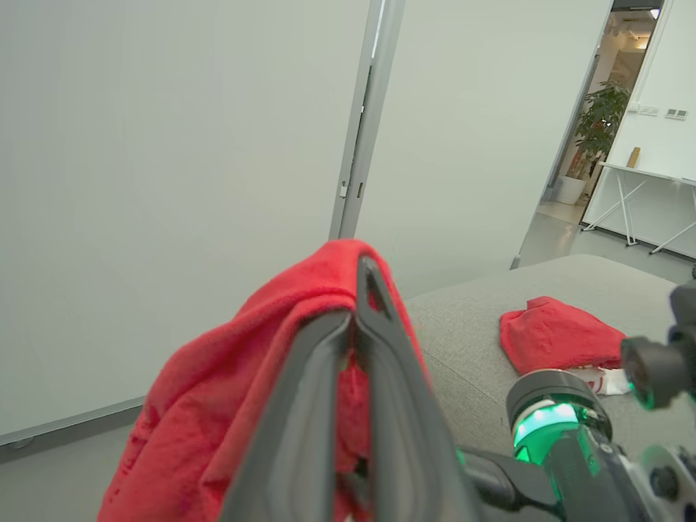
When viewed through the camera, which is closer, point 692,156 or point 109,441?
point 109,441

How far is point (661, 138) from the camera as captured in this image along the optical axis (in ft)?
11.280

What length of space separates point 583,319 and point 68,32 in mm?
719

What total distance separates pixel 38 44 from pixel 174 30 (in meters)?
0.158

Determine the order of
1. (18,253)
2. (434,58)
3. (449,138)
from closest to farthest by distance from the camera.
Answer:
(18,253), (434,58), (449,138)

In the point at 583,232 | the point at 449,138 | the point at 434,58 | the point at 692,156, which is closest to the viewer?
the point at 434,58

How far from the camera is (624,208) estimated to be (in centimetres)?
374.2

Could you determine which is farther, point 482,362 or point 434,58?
point 434,58

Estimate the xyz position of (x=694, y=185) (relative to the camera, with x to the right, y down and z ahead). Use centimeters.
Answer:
(318.7, -68.9, 317.4)

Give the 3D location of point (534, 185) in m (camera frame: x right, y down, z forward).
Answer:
(0.701, -0.285, 1.328)

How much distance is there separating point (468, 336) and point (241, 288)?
0.421m

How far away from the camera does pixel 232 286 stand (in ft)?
2.212

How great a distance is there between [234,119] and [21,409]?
55.8 centimetres

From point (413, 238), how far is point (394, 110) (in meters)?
0.355

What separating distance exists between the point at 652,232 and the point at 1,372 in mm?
4749

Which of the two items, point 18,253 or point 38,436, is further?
point 38,436

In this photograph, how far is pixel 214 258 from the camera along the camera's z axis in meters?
0.626

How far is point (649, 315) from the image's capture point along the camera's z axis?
78.2 centimetres

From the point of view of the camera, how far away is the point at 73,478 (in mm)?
554

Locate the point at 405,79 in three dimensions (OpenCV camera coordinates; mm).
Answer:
(123, -388, 743)

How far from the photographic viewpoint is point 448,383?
1.629ft

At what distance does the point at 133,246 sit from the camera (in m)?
0.530

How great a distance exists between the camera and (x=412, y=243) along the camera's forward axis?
990mm
